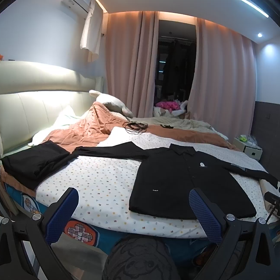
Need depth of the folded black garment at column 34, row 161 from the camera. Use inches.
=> 16.8 inches.
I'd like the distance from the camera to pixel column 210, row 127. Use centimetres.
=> 149.8 centimetres.
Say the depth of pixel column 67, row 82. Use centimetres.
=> 117.8 centimetres.
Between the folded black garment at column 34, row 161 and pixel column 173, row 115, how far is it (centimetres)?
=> 183.0 centimetres.
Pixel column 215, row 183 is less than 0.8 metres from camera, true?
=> Yes.
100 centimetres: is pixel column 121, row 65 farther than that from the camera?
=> Yes.
